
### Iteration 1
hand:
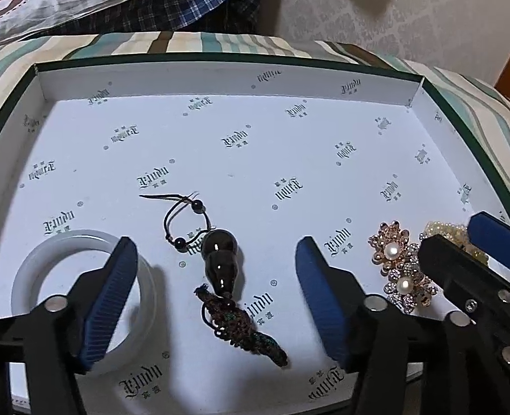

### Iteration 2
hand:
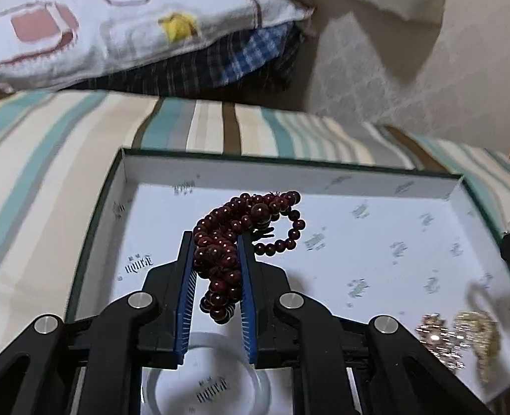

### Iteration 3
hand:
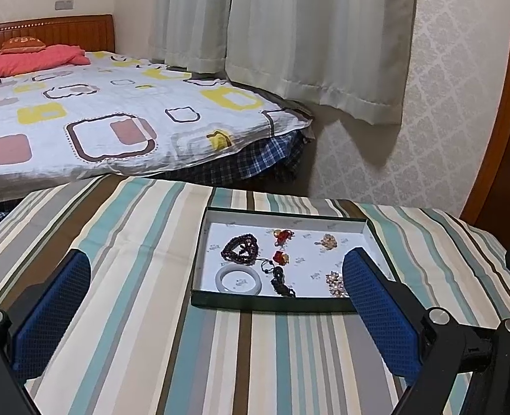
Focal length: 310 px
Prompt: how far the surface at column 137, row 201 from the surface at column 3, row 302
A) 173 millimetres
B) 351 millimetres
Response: B

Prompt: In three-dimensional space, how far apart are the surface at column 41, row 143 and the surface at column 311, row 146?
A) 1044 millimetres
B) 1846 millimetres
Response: A

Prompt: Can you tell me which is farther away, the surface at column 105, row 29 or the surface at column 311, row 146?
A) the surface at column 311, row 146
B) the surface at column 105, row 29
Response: B

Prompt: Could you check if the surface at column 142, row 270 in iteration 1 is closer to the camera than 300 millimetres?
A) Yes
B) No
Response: A

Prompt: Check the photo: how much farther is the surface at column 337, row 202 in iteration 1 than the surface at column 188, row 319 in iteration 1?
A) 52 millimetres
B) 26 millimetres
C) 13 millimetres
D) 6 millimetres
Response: A

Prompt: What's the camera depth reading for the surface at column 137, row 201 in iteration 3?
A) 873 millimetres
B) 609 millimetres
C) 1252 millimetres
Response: B

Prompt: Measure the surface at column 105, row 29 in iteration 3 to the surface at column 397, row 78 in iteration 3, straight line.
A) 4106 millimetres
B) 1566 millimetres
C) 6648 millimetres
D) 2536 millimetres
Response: D

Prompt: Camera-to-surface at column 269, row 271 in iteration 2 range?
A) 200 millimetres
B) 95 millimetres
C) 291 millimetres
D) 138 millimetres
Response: B

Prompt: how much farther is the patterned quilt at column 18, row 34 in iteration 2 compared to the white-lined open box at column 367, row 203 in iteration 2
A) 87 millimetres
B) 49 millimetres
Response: A

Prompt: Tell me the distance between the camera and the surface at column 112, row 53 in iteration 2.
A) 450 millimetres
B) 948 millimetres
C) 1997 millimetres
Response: A

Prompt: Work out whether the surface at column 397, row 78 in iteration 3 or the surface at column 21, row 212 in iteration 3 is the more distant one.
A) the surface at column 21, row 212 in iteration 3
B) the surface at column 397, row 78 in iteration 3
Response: B

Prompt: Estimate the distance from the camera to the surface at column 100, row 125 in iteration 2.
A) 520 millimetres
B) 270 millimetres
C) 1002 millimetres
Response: B

